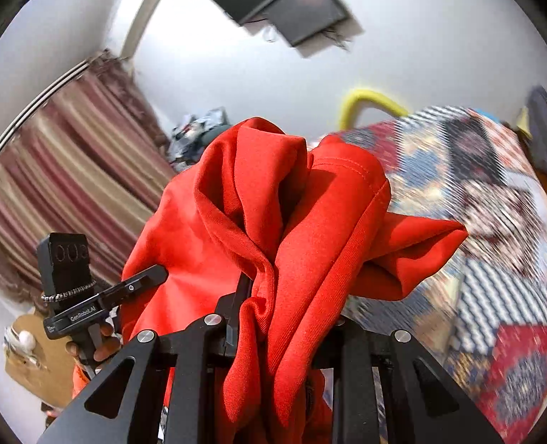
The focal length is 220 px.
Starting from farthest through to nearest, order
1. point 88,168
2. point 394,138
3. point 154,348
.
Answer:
point 88,168, point 394,138, point 154,348

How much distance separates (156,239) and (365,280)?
0.588 ft

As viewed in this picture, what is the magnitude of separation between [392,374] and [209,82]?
1847 mm

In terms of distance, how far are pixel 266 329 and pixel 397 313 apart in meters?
0.30

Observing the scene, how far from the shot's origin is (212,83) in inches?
55.14

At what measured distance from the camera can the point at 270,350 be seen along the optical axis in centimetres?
6.7

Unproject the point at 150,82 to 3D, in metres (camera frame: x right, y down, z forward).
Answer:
(-1.180, -1.359, 1.548)

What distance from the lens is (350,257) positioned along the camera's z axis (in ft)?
0.25

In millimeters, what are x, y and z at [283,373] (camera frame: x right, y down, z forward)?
(4, 51, 61)

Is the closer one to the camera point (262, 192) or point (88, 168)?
point (262, 192)

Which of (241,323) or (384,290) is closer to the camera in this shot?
(241,323)

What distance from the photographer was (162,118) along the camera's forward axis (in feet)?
6.08

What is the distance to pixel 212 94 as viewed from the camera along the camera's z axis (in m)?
1.49

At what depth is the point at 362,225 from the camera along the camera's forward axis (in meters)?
0.08

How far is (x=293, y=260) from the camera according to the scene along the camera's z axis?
0.08 meters

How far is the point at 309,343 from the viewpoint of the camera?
6.4cm

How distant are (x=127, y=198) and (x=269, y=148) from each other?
1.89 metres

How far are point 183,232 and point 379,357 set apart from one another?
0.563 feet

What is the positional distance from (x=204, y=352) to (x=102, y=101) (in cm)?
233.3

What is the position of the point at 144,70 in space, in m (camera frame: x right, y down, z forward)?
(-1.217, -1.453, 1.434)

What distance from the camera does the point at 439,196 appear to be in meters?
0.36

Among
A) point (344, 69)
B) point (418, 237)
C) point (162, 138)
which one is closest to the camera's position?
point (418, 237)

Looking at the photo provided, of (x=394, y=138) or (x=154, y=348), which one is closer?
(x=154, y=348)
